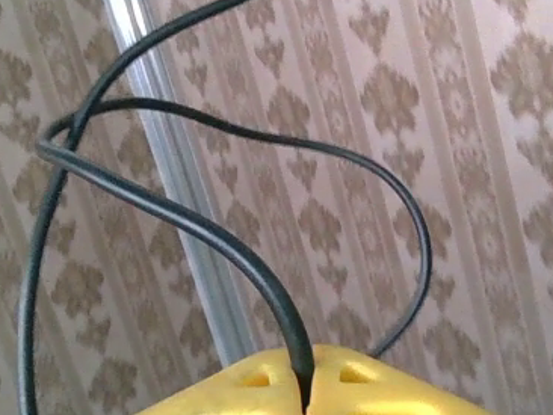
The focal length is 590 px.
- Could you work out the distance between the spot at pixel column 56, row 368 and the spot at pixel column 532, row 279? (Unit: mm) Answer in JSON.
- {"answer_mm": 547}
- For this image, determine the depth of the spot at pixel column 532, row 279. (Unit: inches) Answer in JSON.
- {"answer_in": 20.7}
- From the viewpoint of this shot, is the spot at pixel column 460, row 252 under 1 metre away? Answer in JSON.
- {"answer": true}
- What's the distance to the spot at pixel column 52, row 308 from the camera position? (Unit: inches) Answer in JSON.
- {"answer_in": 28.5}
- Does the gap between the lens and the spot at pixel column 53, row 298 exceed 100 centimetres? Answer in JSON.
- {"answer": false}
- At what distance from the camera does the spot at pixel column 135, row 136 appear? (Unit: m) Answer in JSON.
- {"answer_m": 0.793}
